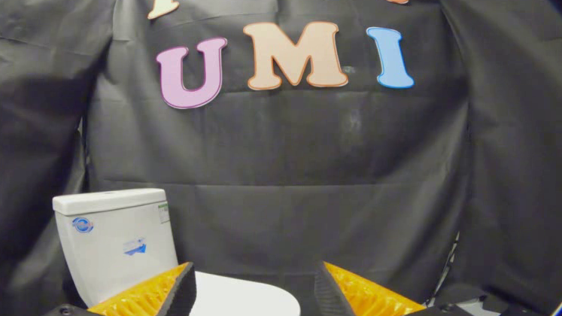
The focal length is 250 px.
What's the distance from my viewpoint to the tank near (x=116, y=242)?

It's 43.6 cm away.

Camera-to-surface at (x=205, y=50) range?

The surface at (x=205, y=50) sits about 79.8 cm away.

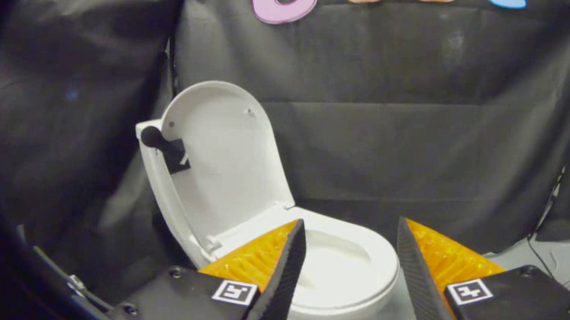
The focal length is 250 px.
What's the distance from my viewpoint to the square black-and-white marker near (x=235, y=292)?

It's 7.7 cm away.

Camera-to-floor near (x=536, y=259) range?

The floor near (x=536, y=259) sits about 49.4 cm away.

